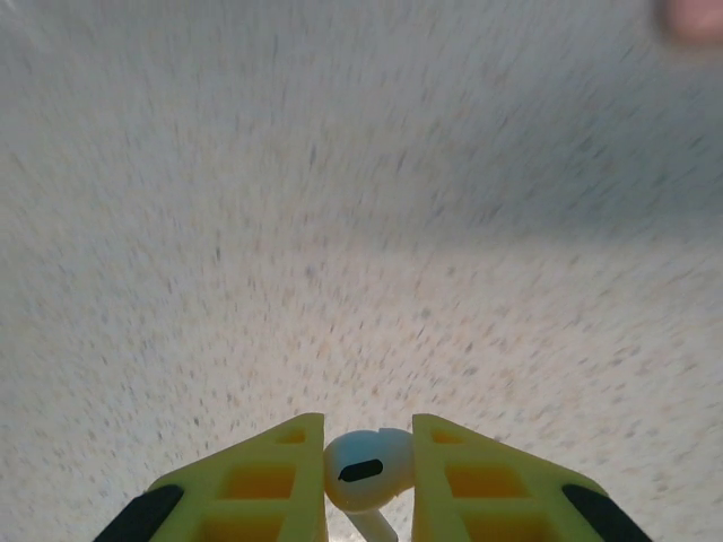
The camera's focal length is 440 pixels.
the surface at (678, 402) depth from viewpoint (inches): 8
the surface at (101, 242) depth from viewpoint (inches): 12
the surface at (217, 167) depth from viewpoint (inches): 11
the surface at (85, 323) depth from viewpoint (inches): 12
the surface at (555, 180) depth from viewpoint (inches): 9
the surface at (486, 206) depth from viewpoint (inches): 10
